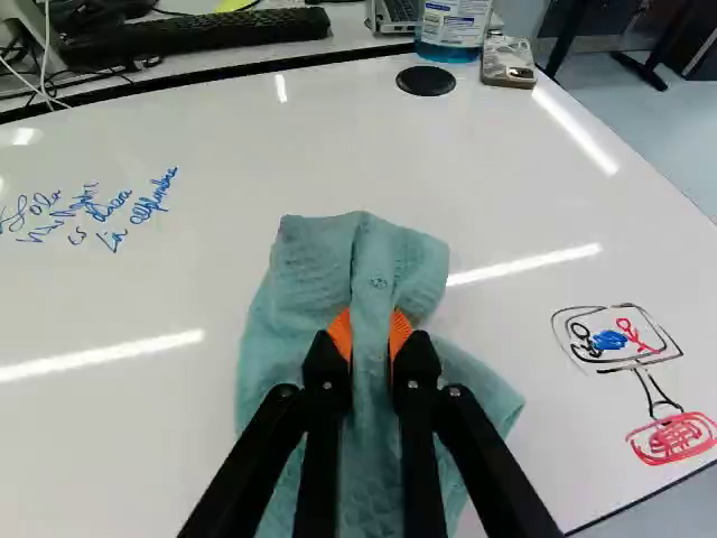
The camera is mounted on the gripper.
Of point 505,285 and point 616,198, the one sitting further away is point 616,198.
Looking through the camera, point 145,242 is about 0.247 metres away.
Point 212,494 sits 0.085 metres from the camera.
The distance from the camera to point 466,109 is 0.364 metres.
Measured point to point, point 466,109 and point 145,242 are 0.411 metres apart.
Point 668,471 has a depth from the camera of 0.160 metres.
